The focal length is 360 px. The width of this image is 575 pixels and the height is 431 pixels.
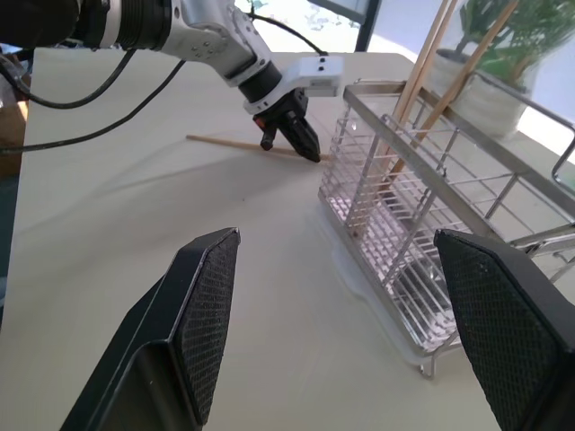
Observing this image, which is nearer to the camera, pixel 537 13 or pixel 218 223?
pixel 218 223

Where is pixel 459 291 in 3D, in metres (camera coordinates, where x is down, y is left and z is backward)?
(0.019, -0.044, -0.087)

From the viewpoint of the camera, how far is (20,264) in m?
0.293

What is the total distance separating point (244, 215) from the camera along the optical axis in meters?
0.378

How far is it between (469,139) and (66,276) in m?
0.353

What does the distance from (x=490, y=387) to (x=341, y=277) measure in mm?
264

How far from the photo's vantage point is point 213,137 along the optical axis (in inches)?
18.82

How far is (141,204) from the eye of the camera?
14.44 inches

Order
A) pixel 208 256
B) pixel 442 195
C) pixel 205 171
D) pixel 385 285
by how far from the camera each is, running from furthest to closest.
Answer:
pixel 205 171 > pixel 385 285 > pixel 442 195 > pixel 208 256

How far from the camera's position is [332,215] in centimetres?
38.0

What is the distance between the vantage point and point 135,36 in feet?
0.937

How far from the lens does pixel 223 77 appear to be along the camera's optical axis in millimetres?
384

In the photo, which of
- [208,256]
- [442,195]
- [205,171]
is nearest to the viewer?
[208,256]

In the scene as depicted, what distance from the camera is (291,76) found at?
38.9 cm

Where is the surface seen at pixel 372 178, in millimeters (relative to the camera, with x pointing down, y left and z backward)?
(-31, -75, -298)

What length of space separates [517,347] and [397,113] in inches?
11.87

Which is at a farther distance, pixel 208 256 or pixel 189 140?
pixel 189 140

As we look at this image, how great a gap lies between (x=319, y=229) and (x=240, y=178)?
4.53 inches

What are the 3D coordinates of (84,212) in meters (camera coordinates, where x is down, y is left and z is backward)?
(-0.003, 0.196, -0.347)

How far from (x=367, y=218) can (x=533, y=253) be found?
0.166m

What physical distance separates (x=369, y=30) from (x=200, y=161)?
0.945m

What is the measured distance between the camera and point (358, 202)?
0.329m

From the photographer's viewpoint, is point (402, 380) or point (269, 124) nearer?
point (402, 380)
